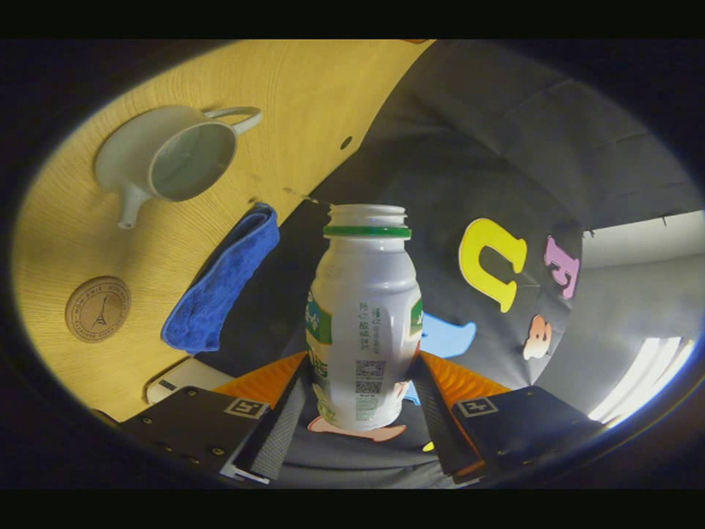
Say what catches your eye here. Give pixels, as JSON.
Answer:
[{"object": "tipped water bottle", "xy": [364, 323]}]

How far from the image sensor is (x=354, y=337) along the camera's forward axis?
99 mm

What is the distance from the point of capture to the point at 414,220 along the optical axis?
2.087 feet

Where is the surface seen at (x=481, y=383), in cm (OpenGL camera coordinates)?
(6.3, -6.1, -9.0)

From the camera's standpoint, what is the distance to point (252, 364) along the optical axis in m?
0.462

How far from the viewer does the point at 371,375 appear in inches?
4.07

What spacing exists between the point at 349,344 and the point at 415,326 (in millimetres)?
32

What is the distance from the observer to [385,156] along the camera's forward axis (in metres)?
0.653

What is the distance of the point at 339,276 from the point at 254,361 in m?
0.481

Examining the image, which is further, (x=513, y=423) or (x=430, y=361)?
(x=430, y=361)

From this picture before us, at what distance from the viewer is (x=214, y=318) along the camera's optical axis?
0.370 meters

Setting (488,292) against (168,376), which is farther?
(488,292)

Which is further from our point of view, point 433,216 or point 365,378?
point 433,216

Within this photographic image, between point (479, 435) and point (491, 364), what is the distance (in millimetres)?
732

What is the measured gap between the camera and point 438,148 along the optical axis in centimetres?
66.2

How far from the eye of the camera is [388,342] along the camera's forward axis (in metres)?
0.099

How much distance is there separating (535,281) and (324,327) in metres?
0.783

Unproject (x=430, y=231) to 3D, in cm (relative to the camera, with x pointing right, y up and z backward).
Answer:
(21.4, 10.8, -63.6)
